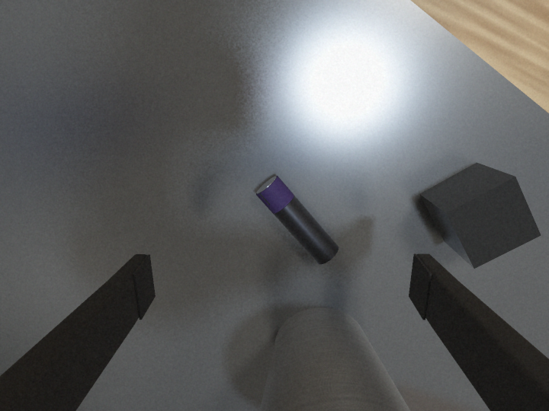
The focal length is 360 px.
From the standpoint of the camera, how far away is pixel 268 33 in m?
0.166

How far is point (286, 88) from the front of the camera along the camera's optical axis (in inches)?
6.82

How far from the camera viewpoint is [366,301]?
0.681 ft

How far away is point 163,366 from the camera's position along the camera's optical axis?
0.223 m

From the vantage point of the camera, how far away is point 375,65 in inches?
6.68

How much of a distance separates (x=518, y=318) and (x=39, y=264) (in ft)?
0.902

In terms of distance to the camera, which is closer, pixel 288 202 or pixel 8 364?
pixel 288 202

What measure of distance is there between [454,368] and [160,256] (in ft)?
0.616

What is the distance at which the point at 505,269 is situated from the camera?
7.90 inches

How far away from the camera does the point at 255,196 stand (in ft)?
0.622

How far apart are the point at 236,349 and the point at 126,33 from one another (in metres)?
0.180

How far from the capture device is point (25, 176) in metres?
0.188

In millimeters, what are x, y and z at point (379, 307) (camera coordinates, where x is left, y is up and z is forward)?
(-60, -59, 209)

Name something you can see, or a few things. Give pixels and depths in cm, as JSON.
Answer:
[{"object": "battery", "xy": [297, 220], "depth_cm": 17.8}, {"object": "block", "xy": [480, 213], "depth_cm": 15.8}]

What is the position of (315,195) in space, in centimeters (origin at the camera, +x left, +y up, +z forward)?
(-2.1, 0.5, 18.9)

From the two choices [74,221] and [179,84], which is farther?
[74,221]

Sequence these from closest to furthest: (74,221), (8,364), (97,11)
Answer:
(97,11), (74,221), (8,364)
